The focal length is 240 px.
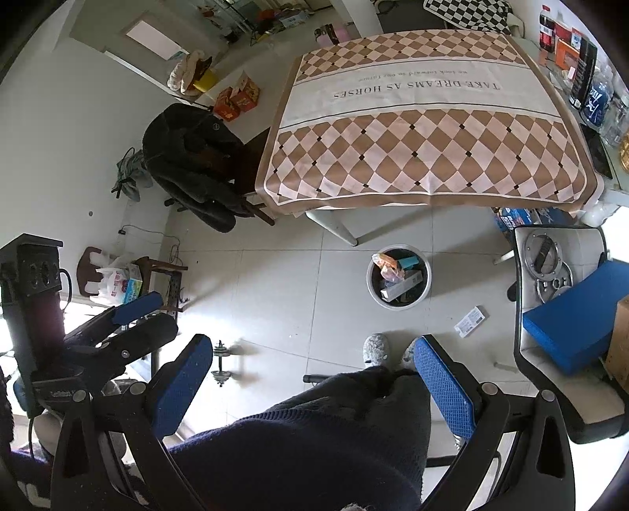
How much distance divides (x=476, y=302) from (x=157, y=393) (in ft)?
3.804

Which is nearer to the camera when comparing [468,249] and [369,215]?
[468,249]

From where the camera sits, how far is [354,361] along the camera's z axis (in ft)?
3.657

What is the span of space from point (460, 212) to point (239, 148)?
1.211 m

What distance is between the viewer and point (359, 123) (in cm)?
50.5

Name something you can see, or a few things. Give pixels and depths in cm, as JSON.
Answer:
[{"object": "round grey trash bin", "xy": [374, 292], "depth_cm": 88.6}, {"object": "small white packet", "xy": [470, 320], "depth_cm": 90.0}]

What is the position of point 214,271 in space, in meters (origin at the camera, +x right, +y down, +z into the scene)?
(-0.730, 0.027, 1.689)

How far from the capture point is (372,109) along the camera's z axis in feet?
1.629

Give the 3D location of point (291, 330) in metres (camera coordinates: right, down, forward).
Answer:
(-0.119, 0.347, 1.305)

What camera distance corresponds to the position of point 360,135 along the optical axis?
1.634 feet

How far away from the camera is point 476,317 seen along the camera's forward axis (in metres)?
0.889

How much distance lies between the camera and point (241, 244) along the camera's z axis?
160.9cm

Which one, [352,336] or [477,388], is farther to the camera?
[352,336]

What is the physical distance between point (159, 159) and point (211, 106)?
2164 mm

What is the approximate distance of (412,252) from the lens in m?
0.856

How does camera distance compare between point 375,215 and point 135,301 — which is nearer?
point 135,301

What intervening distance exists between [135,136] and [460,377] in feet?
9.042

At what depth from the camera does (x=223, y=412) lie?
1424mm
